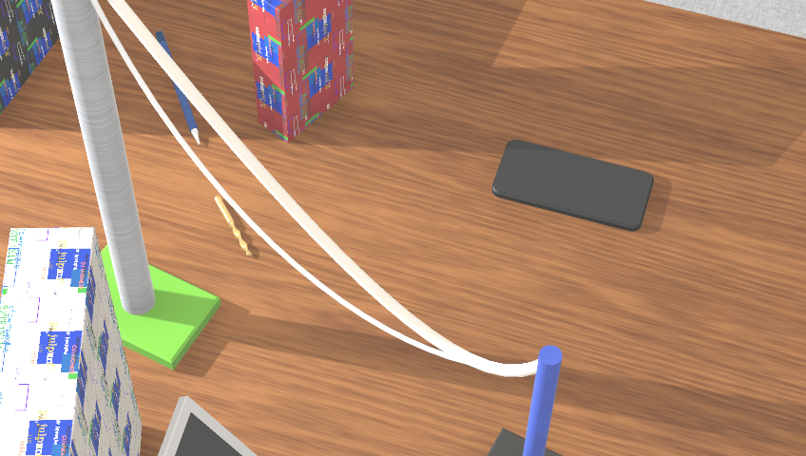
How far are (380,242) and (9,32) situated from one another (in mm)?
399

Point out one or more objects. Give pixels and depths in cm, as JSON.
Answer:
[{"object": "phone", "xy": [573, 185], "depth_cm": 145.8}]

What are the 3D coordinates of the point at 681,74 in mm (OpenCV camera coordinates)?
(273, -150, 1552)

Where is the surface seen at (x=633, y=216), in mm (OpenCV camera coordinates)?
(209, -11, 1438)

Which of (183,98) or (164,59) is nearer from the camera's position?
(164,59)

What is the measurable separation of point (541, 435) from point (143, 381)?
0.359 metres

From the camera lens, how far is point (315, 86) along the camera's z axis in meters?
1.473

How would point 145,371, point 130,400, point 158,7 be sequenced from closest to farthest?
point 130,400 < point 145,371 < point 158,7

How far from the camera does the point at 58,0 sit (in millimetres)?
1052

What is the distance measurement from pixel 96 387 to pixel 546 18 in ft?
2.286

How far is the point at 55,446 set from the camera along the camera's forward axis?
0.988 meters

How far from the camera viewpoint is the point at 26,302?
105.1 centimetres

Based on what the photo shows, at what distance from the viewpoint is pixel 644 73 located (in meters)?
1.552

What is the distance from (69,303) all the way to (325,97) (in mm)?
505

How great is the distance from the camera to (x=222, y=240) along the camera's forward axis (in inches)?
56.11

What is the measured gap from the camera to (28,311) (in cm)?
104.7

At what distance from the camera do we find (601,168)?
1.470m

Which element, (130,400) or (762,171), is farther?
(762,171)
